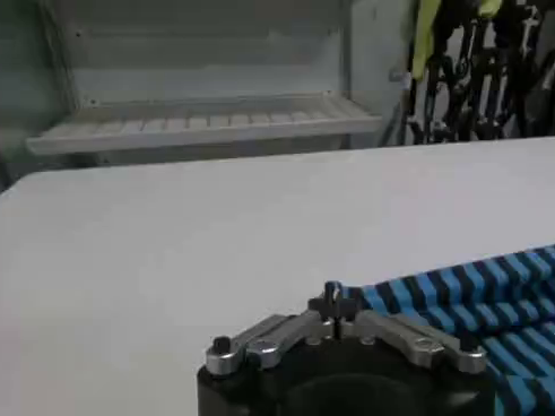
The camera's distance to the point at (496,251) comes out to 0.32 metres.
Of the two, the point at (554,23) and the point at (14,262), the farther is the point at (554,23).
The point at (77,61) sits 1.20 metres from the camera.
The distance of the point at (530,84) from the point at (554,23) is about 0.22 metres.
